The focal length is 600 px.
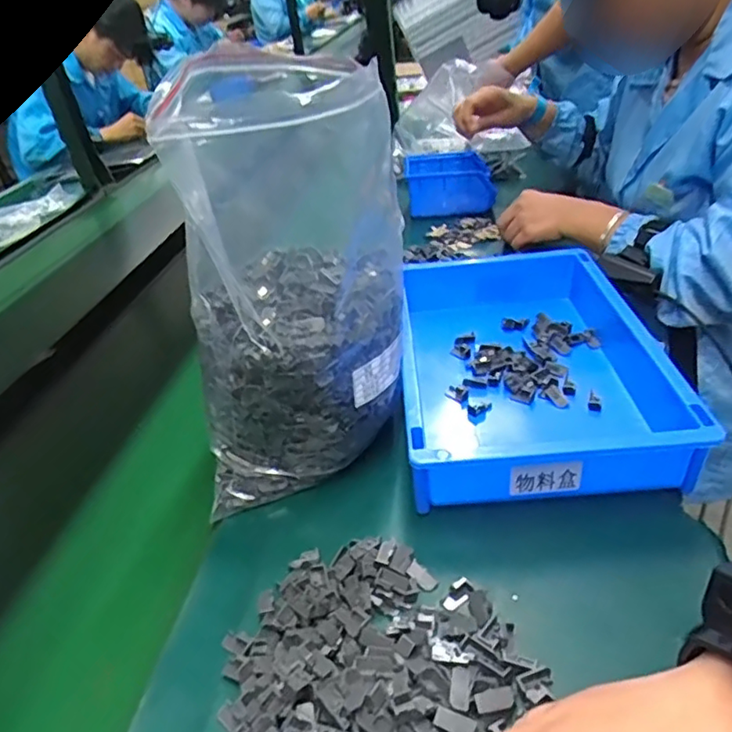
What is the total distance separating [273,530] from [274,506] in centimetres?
2.1

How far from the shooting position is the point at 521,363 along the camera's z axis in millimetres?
562

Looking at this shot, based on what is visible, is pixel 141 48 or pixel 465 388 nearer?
pixel 465 388

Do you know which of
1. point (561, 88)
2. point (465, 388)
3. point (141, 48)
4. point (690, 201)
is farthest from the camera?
point (141, 48)

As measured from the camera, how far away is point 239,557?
1.457 feet

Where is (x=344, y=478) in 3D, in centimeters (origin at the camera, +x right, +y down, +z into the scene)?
(-1.7, 9.3, 49.0)

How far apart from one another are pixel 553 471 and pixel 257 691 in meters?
0.239

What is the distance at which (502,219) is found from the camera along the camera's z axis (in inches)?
32.97

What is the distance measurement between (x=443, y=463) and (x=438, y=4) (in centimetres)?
130.2

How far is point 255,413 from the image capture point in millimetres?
426

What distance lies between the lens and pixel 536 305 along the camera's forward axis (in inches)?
26.16

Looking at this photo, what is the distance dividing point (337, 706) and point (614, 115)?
2.744 ft

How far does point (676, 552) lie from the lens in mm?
409

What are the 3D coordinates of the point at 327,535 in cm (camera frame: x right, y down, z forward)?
(-2.9, 12.9, 45.2)

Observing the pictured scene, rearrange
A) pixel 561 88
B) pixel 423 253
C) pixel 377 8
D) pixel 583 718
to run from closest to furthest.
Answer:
pixel 583 718, pixel 423 253, pixel 377 8, pixel 561 88

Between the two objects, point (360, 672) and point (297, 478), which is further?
point (297, 478)

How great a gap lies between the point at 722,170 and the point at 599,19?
8.44 inches

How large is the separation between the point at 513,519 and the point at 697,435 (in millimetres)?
137

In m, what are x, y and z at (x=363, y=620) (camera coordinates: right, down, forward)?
(-0.001, 0.157, 0.369)

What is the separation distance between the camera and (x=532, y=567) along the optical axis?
0.426 m

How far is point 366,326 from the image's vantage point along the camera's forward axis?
0.427 m

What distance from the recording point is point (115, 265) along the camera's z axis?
2.834 feet

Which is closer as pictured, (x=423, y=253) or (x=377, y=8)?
(x=423, y=253)
